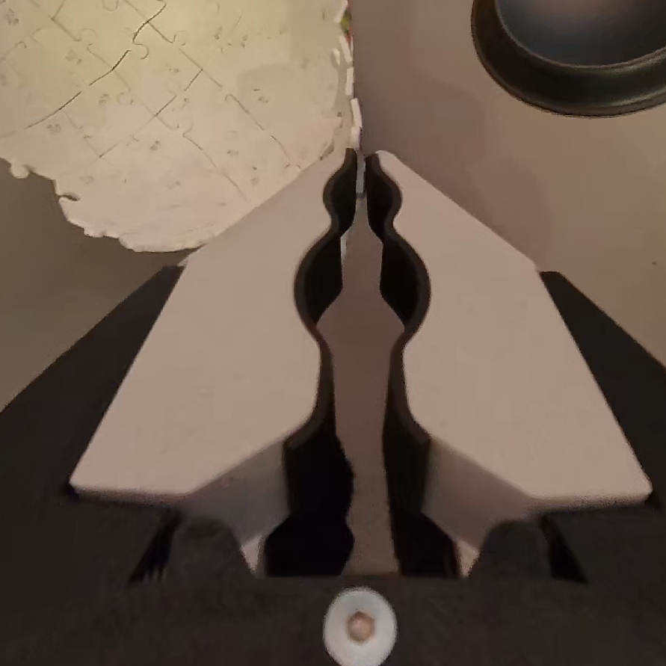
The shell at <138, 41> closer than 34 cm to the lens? Yes.
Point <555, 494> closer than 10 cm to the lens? Yes.
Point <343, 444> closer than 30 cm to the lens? Yes.
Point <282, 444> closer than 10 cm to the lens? Yes.
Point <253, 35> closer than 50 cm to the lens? Yes.
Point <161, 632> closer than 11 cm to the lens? Yes.
